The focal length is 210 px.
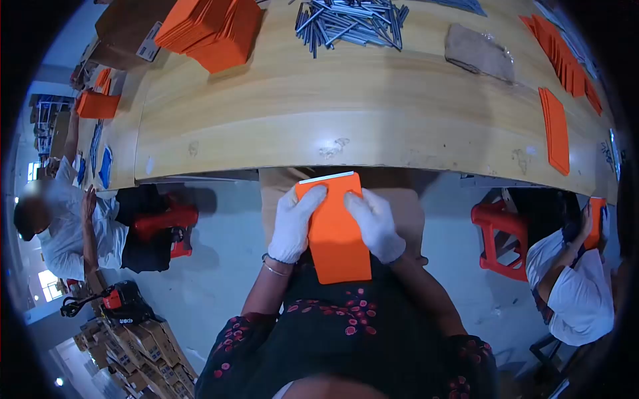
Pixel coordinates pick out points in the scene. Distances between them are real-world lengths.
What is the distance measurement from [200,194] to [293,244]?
1123mm

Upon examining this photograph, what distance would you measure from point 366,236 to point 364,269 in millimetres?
80

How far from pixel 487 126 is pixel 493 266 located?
930mm

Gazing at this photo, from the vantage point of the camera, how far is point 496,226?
75.3cm

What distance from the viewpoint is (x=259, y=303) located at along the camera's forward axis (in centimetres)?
33.3

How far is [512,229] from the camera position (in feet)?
2.25

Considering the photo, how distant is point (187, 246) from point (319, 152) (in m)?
1.31

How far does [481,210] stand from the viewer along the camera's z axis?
2.768 ft

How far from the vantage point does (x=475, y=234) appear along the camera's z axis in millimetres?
894

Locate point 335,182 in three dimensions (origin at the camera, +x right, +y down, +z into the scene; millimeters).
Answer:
(24, -43, 306)

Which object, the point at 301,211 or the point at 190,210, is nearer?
the point at 301,211

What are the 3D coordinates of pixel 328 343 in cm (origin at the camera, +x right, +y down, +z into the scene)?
(1.1, 15.9, 21.1)

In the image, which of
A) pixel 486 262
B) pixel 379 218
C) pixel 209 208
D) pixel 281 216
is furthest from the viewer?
pixel 209 208

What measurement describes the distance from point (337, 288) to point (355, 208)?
146 millimetres

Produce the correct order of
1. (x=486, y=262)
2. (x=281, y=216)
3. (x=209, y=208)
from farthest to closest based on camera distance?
(x=209, y=208) > (x=486, y=262) > (x=281, y=216)

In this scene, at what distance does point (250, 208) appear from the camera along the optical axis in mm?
1102

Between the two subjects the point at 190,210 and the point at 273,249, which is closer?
the point at 273,249

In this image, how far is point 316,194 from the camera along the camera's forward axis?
0.30 meters

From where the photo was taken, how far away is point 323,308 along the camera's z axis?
28.3 cm

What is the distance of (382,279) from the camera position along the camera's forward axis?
34.2cm

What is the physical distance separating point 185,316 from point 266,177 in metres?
1.72

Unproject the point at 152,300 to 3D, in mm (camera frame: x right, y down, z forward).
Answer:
(-1736, 929, 1460)

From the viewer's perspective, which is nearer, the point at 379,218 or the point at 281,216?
the point at 379,218
